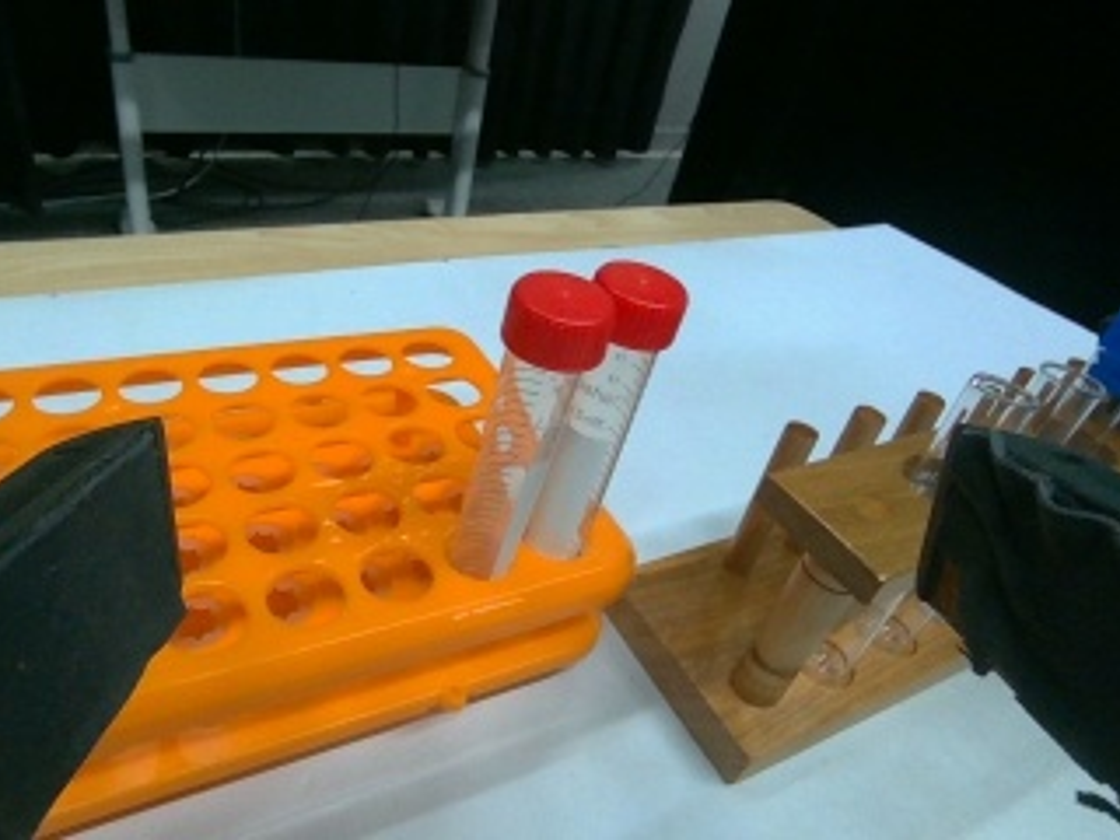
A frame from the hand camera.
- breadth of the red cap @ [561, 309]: 0.8 inches
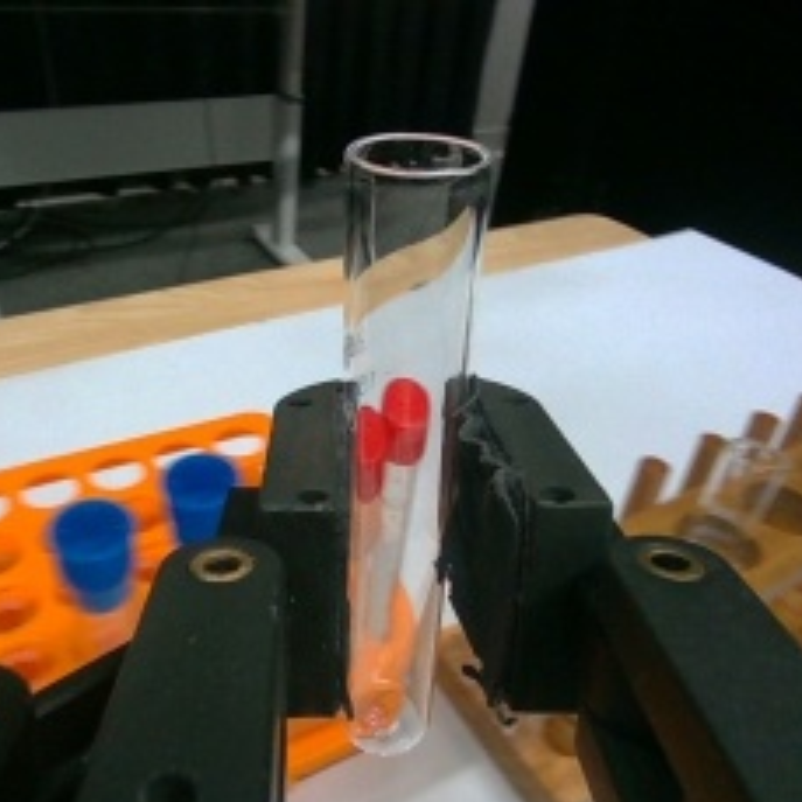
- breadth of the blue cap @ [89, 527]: 0.5 inches
